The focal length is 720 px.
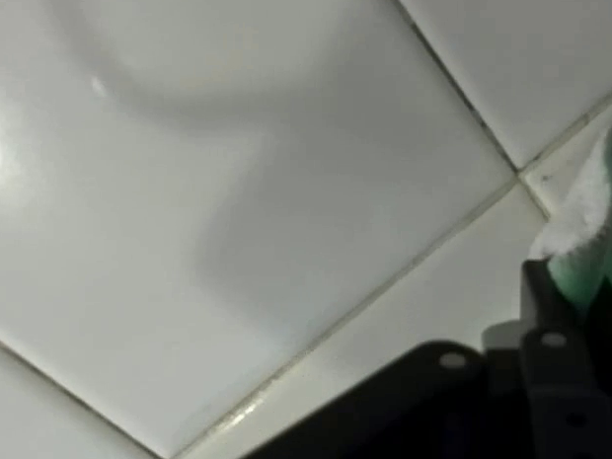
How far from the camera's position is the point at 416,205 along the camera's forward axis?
0.557 feet

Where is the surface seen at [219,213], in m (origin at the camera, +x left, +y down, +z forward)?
(0.018, -0.003, 0.164)

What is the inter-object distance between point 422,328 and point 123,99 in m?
0.09

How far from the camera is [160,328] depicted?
172 mm

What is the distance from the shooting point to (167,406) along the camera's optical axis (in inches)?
7.09

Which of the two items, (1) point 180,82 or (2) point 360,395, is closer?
(2) point 360,395

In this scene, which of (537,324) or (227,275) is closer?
(537,324)

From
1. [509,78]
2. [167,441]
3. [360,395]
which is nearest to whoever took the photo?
[360,395]

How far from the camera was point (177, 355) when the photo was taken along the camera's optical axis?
0.18m

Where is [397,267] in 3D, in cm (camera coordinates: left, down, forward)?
(-2.2, 0.9, 17.5)

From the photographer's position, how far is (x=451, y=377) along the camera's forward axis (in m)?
0.11

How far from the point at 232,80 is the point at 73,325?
64 millimetres

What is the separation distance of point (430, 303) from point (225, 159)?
6.2cm

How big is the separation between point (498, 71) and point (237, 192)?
0.07 meters

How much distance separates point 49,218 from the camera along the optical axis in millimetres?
159

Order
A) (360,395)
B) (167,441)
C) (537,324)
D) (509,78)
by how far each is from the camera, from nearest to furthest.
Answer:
1. (360,395)
2. (537,324)
3. (509,78)
4. (167,441)

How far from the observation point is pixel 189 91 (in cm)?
15.3

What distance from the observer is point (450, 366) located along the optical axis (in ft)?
0.38

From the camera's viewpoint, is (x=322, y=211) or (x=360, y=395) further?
(x=322, y=211)

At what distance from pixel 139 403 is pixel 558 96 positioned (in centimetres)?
12.2

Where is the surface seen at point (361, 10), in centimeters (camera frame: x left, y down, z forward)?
(-1.2, -4.6, 15.1)

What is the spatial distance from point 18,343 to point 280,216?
2.41 inches

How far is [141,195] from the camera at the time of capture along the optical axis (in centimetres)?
16.0
